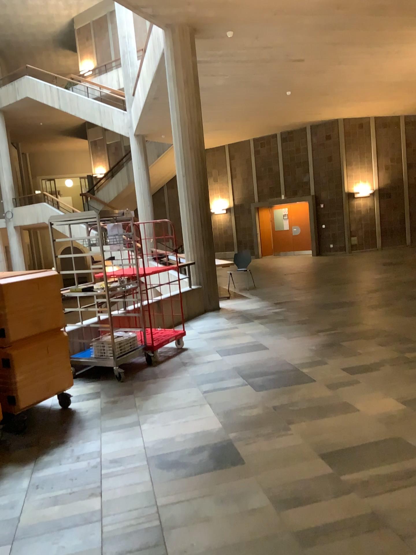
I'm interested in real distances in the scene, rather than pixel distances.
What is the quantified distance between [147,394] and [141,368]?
2.28ft

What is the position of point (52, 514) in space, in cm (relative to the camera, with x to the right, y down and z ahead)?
(-88, 134, 259)

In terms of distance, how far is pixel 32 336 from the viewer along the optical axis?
12.5ft

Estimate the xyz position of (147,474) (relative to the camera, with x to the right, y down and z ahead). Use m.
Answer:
(-0.38, 1.24, 2.89)

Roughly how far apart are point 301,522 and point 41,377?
246 centimetres

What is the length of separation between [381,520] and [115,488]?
1502 mm

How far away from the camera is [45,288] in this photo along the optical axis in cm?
391

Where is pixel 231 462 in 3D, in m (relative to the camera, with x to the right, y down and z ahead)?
(0.15, 1.19, 2.96)

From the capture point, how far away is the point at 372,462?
9.20 feet

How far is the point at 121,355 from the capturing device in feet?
16.4

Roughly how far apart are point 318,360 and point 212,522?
2672 millimetres

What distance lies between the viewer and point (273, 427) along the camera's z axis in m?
3.40

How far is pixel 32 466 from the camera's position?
315 cm

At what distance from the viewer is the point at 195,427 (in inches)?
139

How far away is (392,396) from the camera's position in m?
3.72

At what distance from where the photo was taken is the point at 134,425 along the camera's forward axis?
3652 mm
